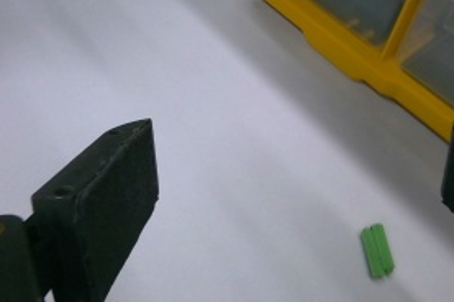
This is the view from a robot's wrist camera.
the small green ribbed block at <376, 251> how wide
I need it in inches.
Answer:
0.6 inches
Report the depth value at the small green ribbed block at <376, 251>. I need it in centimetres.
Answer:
18.8 centimetres
